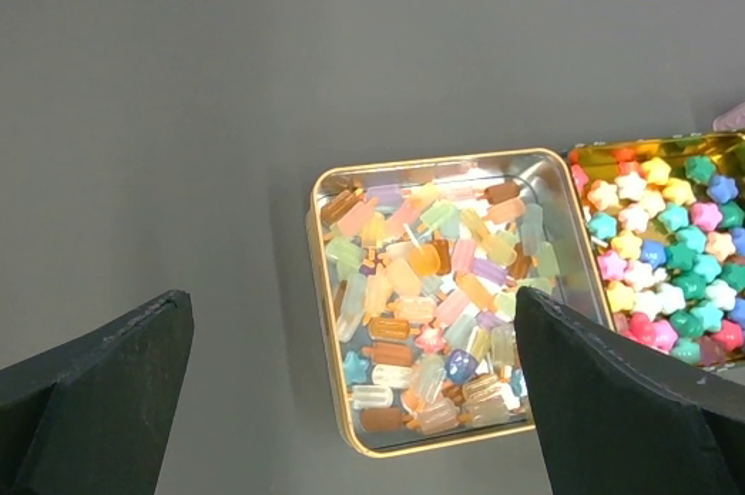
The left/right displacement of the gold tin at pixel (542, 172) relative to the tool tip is 14.4 centimetres right.
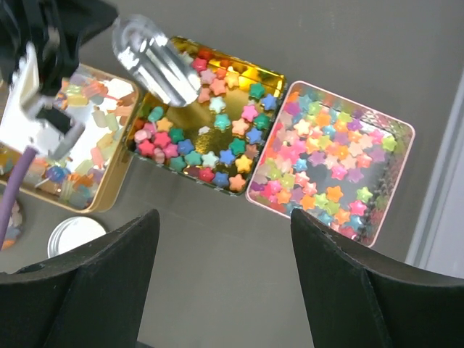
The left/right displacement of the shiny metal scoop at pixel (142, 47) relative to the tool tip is 9.4 centimetres left.
